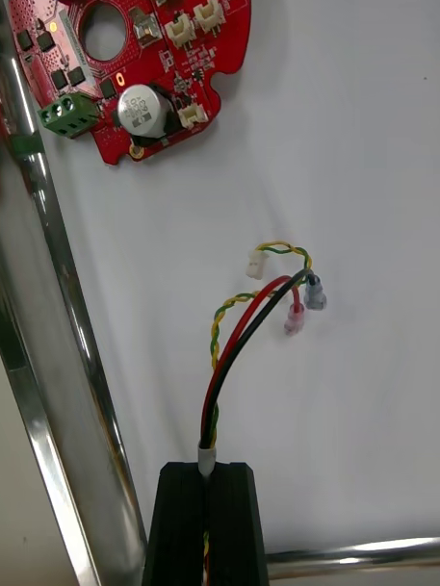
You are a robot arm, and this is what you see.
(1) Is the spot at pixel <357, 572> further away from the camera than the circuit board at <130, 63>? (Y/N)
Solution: Y
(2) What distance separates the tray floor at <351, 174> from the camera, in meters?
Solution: ~0.148 m
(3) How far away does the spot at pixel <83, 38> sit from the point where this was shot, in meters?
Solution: ~0.139 m
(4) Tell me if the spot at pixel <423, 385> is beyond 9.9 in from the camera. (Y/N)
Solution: N
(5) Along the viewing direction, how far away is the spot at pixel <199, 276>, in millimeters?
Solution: ~160 mm
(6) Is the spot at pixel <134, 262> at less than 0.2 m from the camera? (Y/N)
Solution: Y
